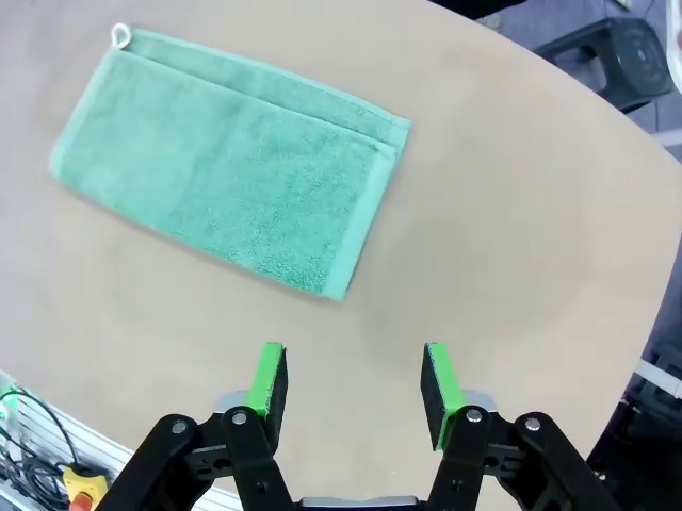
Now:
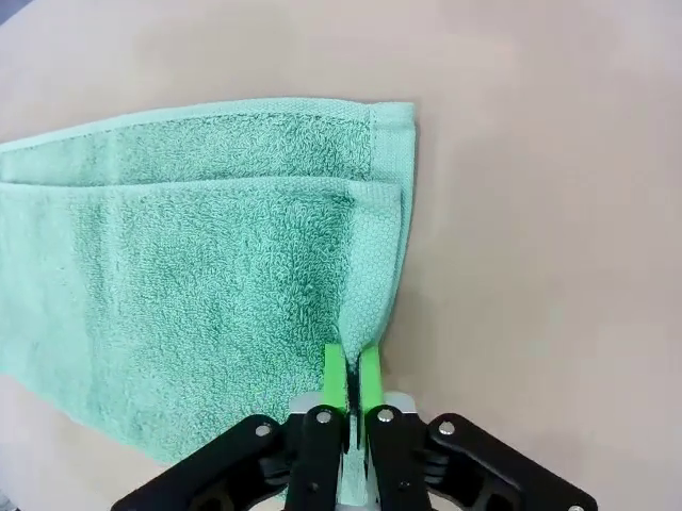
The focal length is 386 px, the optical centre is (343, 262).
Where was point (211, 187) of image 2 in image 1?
[316, 122]
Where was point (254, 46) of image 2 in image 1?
[353, 69]
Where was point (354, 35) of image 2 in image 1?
[397, 85]
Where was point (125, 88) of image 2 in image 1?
[274, 51]
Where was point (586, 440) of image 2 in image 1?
[446, 290]
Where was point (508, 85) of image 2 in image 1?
[449, 128]
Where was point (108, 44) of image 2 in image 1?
[268, 19]
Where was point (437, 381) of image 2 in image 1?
[385, 236]
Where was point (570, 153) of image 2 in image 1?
[464, 161]
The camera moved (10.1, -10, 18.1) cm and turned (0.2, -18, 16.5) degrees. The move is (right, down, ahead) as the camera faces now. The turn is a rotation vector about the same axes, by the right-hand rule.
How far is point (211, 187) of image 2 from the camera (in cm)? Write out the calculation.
Match in image 1: (316, 122)
Lens distortion: too large to triangulate
Depth by eye ≈ 15.5 cm
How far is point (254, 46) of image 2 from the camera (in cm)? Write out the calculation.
Match in image 1: (353, 69)
Lens distortion: too large to triangulate
Depth by eye ≈ 15.0 cm
